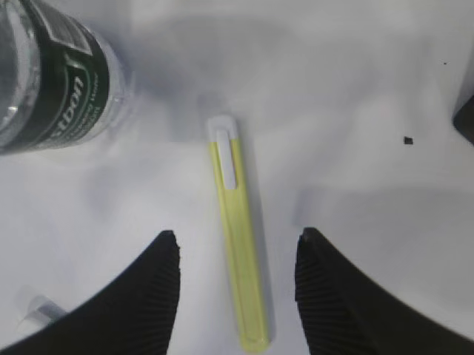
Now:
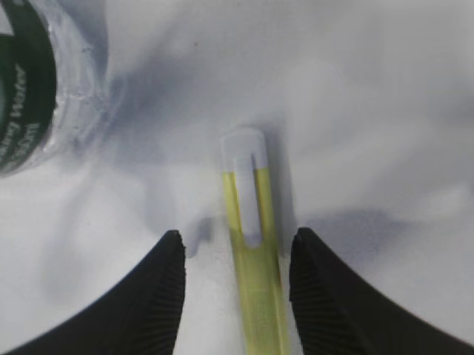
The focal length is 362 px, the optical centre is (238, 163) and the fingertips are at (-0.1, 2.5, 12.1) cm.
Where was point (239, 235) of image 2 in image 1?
[221, 185]
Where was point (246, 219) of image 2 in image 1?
[226, 171]
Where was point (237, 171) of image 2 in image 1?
[218, 140]
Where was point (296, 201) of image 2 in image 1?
[259, 167]
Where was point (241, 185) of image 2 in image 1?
[221, 149]
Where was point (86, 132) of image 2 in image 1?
[117, 122]
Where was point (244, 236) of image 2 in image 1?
[224, 183]
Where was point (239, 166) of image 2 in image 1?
[220, 136]
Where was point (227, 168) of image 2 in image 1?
[212, 140]
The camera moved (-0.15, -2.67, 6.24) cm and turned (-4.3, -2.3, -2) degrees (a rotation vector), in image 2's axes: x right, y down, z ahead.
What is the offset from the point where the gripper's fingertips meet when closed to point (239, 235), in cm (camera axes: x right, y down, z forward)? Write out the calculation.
Same point in image 1: (221, 185)
Lens distortion: small
Without the rotation = (221, 185) rotated by (4.3, 2.3, 2) degrees = (235, 157)
Shift in y = 157 - 235 = -78 px
Pixels from centre = 157 - 163 = -6 px
Depth = (focal length * move down - pixels from centre * move ahead) / shift = (362 * (-2.67) - (-6) * 6.24) / (-78) = (-966.54 - (-37.44)) / (-78) = -929.1 / (-78) = 11.9 cm
Right of the camera = (x - centre x) * depth / focal length = (239 - 238) * 11.9 / 362 = 0.0 cm
Down from the camera = (y - centre y) * depth / focal length = (235 - 163) * 11.9 / 362 = 2.4 cm
Offset = (right, down, depth) - fingertips = (0.0, 2.4, 11.9) - (-0.1, 2.5, 12.1) = (0.1, -0.1, -0.2) cm
Is that point where the fingertips would close? yes
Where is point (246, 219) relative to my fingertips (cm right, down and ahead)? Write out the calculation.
Same point in image 1: (226, 171)
Lens distortion: small
Without the rotation = (226, 171) rotated by (4.3, 2.3, 2) degrees = (241, 144)
Shift in y = 144 - 219 = -75 px
Pixels from centre = 144 - 163 = -19 px
Depth = (focal length * move down - pixels from centre * move ahead) / shift = (362 * (-2.67) - (-19) * 6.24) / (-75) = (-966.54 - (-118.56)) / (-75) = -847.98 / (-75) = 11.3 cm
Right of the camera = (x - centre x) * depth / focal length = (246 - 238) * 11.3 / 362 = 0.2 cm
Down from the camera = (y - centre y) * depth / focal length = (219 - 163) * 11.3 / 362 = 1.7 cm
Offset = (right, down, depth) - fingertips = (0.2, 1.7, 11.3) - (-0.1, 2.5, 12.1) = (0.3, -0.8, -0.8) cm
Is that point where the fingertips would close? maybe
